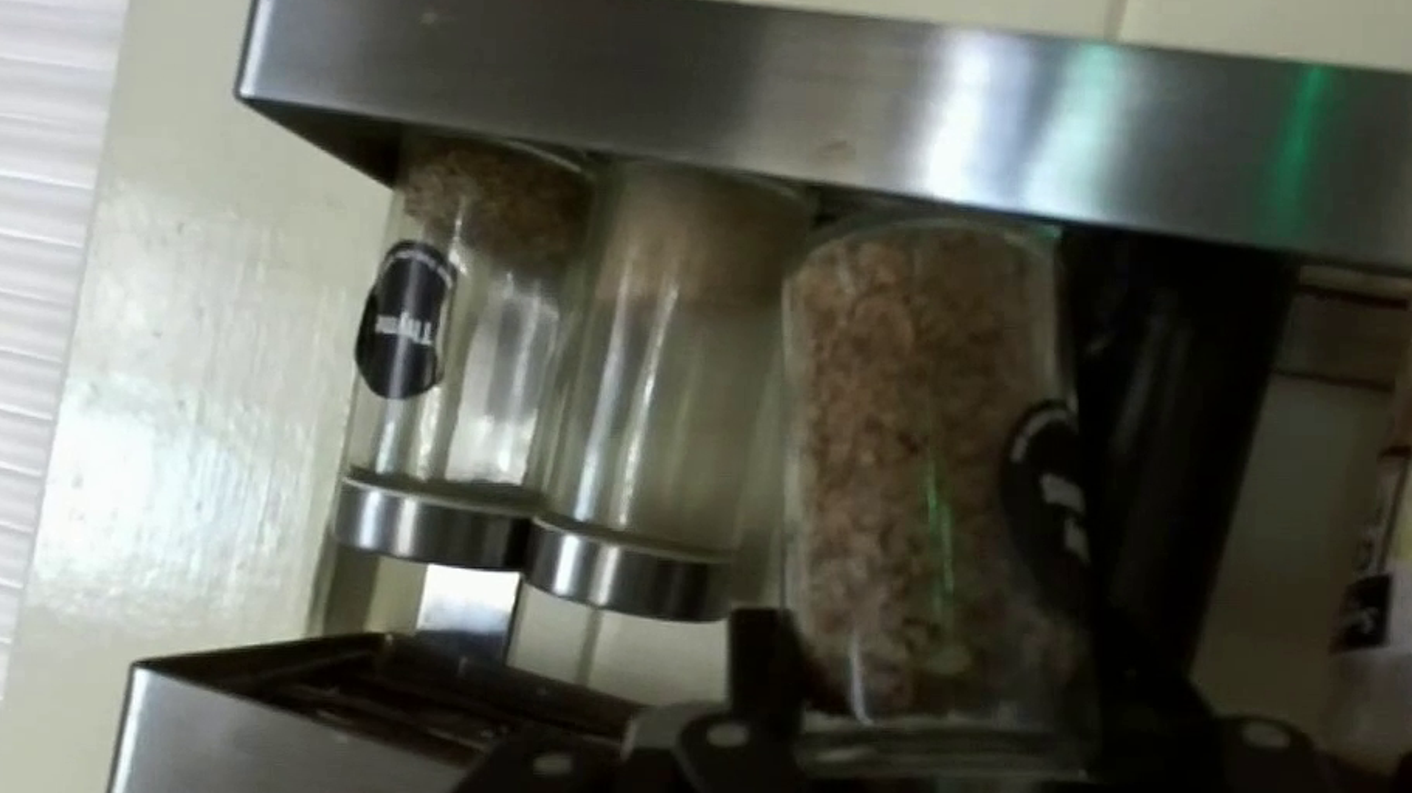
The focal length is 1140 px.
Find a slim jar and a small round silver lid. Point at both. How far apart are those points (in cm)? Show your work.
Slim jar: at (490, 208), depth ≈ 23.2 cm
Small round silver lid: at (614, 575), depth ≈ 22.2 cm
Offset in the image plane ≈ 7.9 cm
Depth offset = 23.2 − 22.2 = 1.0 cm
Straight-line distance = √(offset in the image plane² + depth offset²) = √(7.9² + 1.0²) = 8.0 cm
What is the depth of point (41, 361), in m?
0.425
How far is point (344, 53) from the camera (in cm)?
18.9
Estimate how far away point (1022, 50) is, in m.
0.161
